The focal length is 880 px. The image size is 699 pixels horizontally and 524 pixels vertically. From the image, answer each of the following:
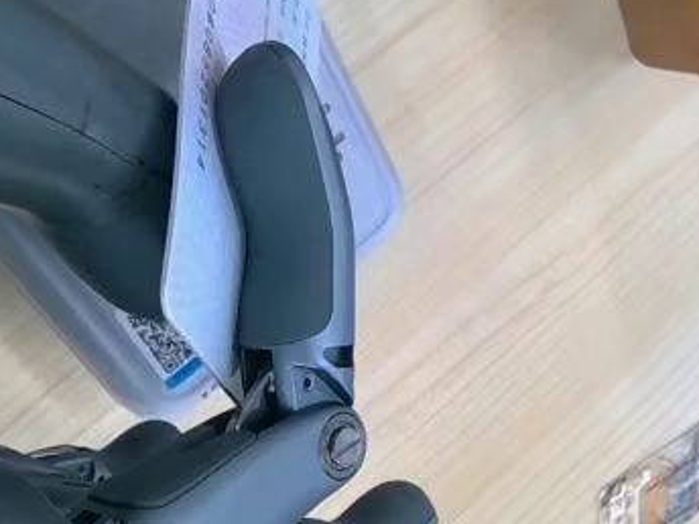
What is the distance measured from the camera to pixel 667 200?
323 millimetres

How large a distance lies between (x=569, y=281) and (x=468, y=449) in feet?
0.22

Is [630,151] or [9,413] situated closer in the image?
[9,413]

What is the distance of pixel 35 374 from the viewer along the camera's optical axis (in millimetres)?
204

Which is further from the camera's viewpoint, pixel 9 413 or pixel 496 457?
pixel 496 457

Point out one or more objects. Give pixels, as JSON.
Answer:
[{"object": "white ID card", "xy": [204, 230]}]

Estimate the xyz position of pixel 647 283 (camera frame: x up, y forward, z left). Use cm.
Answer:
(-0.8, 33.2, -10.7)

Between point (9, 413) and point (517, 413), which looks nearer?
point (9, 413)

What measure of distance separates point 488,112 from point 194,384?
124 millimetres

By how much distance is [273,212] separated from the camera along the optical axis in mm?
129

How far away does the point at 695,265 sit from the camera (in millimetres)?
346

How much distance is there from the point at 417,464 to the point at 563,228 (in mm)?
91

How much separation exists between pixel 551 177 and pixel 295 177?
173 millimetres

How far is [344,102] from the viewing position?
196 mm

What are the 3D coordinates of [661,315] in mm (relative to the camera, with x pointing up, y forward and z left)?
(-21, 344, -117)

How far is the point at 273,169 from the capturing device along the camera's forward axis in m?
0.13

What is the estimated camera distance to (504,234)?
0.924ft

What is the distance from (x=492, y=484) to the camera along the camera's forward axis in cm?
31.8
